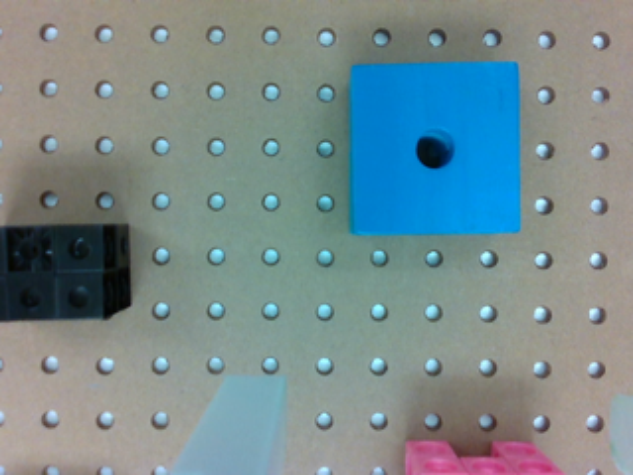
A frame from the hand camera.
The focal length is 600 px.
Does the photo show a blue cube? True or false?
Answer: true
